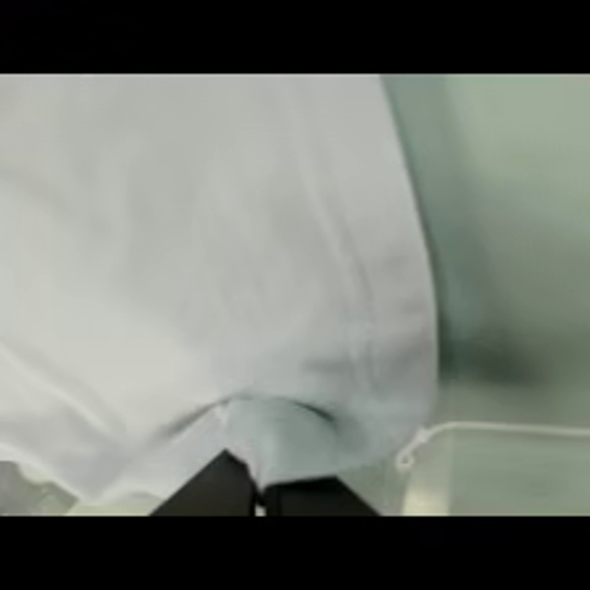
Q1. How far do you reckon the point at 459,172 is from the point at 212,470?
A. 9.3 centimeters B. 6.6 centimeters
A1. A. 9.3 centimeters

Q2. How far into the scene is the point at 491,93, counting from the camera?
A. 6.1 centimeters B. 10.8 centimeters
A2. B. 10.8 centimeters

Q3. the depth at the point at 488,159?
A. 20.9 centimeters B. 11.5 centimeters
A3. B. 11.5 centimeters

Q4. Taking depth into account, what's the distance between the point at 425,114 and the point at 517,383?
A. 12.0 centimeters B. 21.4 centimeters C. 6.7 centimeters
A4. C. 6.7 centimeters

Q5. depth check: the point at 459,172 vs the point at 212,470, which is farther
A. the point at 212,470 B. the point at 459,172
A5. A. the point at 212,470

